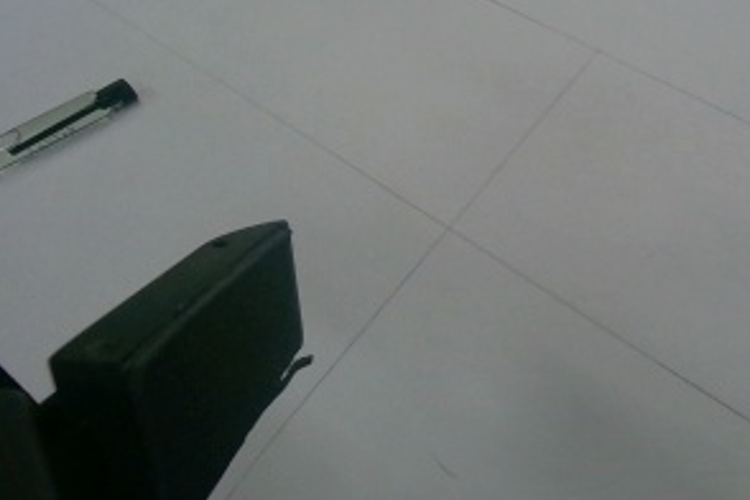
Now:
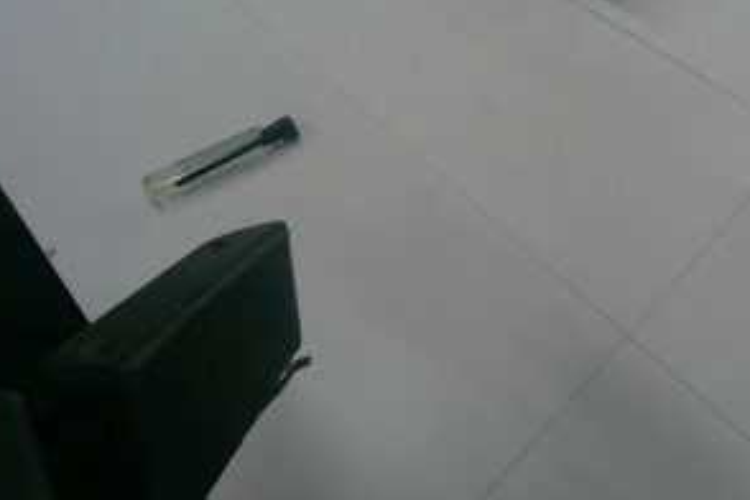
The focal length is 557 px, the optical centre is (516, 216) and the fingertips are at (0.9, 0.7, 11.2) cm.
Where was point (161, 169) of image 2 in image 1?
out of view
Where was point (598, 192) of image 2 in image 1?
[420, 114]
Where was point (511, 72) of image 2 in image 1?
[340, 22]
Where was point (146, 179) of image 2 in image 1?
out of view
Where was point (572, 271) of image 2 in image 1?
[398, 181]
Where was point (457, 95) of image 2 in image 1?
[291, 47]
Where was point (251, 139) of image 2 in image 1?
[86, 103]
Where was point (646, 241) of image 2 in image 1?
[464, 148]
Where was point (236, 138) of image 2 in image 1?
[70, 104]
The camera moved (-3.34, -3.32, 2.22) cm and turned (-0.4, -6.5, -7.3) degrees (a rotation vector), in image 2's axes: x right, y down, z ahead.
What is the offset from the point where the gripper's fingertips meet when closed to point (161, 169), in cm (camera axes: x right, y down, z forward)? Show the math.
Match in image 1: out of view, so can't triangulate
Estimated depth ≈ 18.5 cm
Right of the camera = (x − centre x) × depth ÷ focal length = (161 − 516) × 18.5 ÷ 557 = -11.8 cm
Down from the camera = (y − centre y) × depth ÷ focal length = (169 − 216) × 18.5 ÷ 557 = -1.6 cm
From the fingertips = (right, down, depth) − fingertips = (-11.8, -1.6, 18.5) − (0.9, 0.7, 11.2) = (-12.7, -2.3, 7.3) cm
If I closed now, would that point be between the fingertips? no
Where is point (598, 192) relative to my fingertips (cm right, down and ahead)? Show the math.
Match in image 1: (420, 114)
Lens distortion: small
Without the rotation = (420, 114) rotated by (0.4, 6.5, 7.3) degrees = (498, 104)
Disparity in x = 498 − 598 = -100 px
Pixels from centre = 498 − 516 = -18 px
Depth = (focal length × move right − pixels from centre × move ahead) ÷ disparity = (557 × (-3.34) − (-18) × 2.22) ÷ (-100) = (-1860.38 − (-39.96)) ÷ (-100) = -1820.42 ÷ (-100) = 18.2 cm
Right of the camera = (x − centre x) × depth ÷ focal length = (598 − 516) × 18.2 ÷ 557 = 2.7 cm
Down from the camera = (y − centre y) × depth ÷ focal length = (192 − 216) × 18.2 ÷ 557 = -0.8 cm
From the fingertips = (right, down, depth) − fingertips = (2.7, -0.8, 18.2) − (0.9, 0.7, 11.2) = (1.8, -1.5, 7.0) cm
If I closed now, would that point be between the fingertips? no
